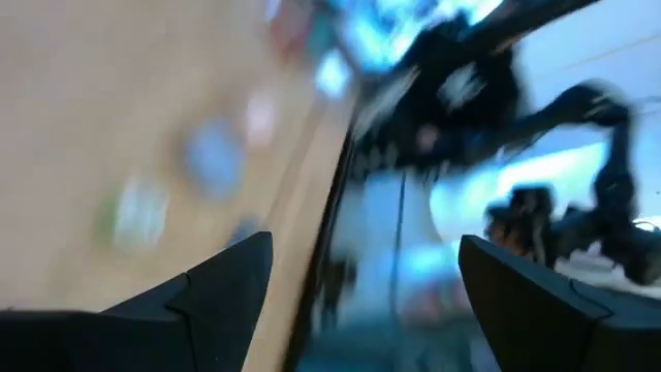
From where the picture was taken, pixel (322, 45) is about 61.7 cm away.
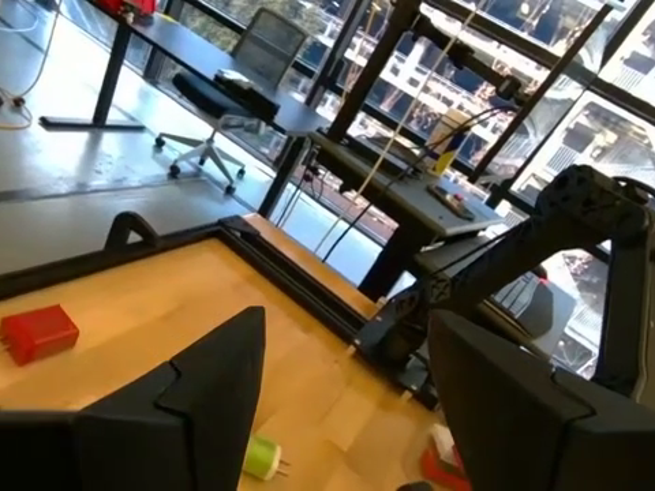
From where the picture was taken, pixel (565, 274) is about 325.0 cm away.
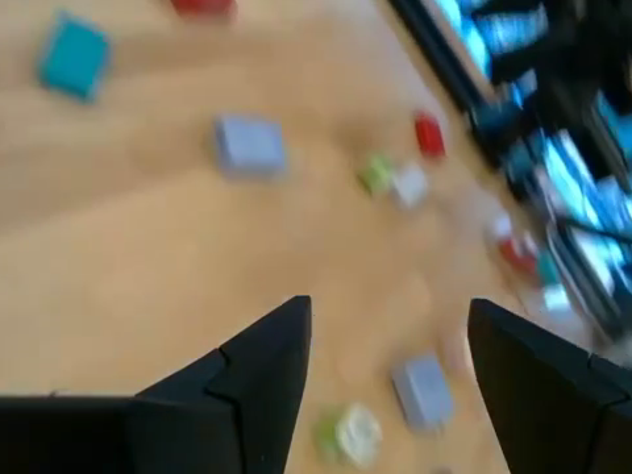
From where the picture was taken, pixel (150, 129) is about 36.5 cm away.
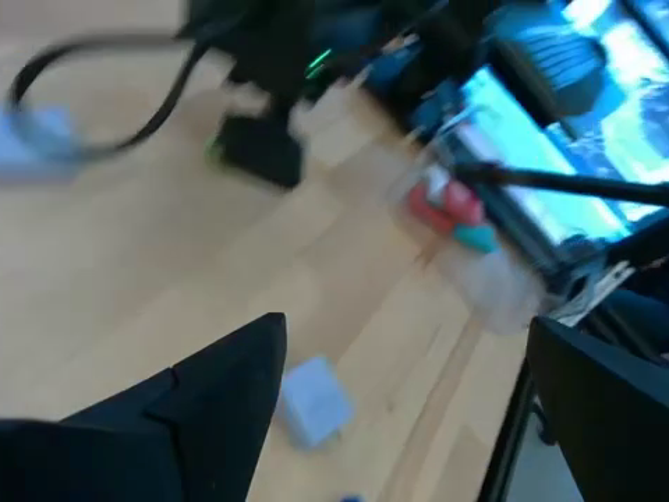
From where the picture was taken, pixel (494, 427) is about 46.5 cm away.
